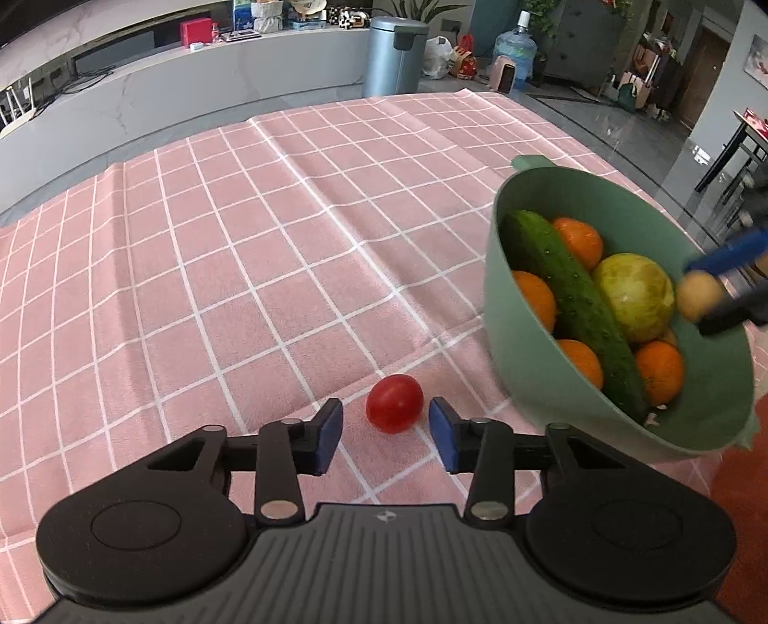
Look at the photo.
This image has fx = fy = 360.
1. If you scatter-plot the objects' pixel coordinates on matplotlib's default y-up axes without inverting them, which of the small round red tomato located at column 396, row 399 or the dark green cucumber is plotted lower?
the dark green cucumber
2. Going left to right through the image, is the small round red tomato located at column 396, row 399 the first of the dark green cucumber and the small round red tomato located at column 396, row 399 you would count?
yes
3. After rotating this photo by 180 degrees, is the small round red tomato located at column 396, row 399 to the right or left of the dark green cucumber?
right
